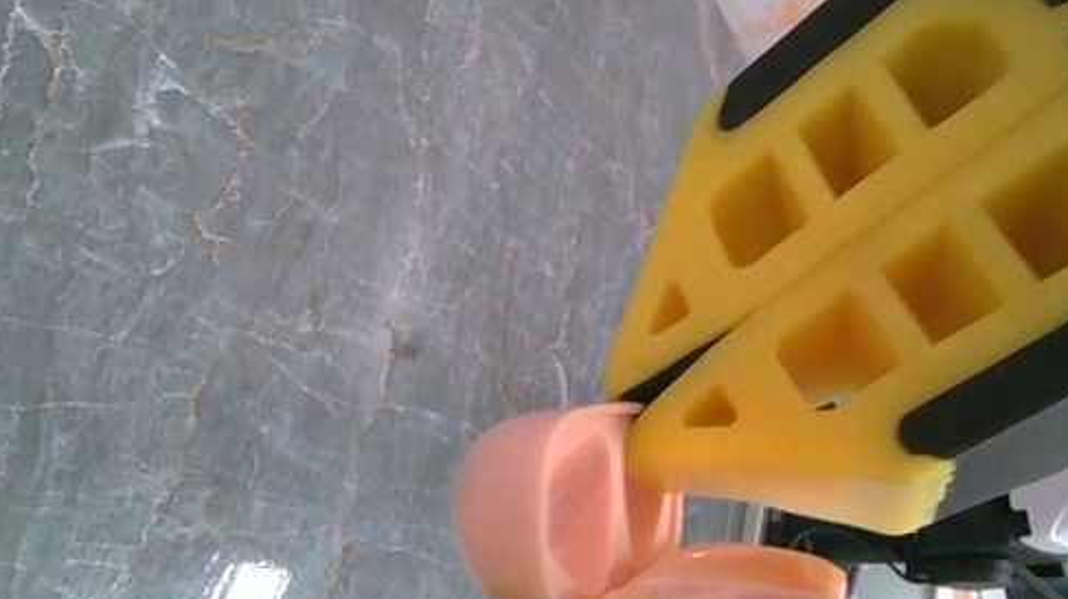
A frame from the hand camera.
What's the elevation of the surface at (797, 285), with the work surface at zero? It's 176mm up.
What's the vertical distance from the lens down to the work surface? The camera is at 208mm.
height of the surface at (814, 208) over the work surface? It's 178mm up.
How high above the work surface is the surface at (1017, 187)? It's 198mm up.
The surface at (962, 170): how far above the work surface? It's 194mm up.
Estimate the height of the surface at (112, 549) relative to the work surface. It's 0mm up.
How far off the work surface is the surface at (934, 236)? Its height is 190mm.
